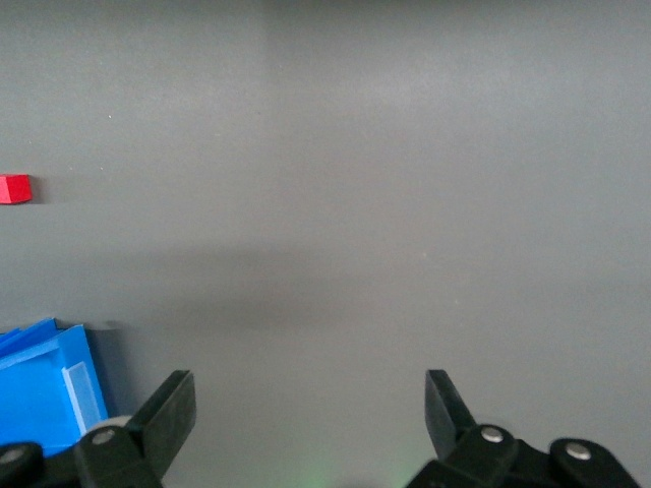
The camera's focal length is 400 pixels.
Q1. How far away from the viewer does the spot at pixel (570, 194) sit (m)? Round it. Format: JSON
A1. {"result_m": 0.52}

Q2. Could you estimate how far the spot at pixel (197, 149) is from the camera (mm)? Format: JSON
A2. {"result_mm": 519}

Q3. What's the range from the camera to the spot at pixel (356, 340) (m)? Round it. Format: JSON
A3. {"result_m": 0.59}

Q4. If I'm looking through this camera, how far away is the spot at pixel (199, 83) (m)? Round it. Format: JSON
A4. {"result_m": 0.50}

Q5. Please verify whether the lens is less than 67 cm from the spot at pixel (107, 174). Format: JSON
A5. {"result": true}

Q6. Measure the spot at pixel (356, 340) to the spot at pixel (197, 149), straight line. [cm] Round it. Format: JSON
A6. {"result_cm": 35}

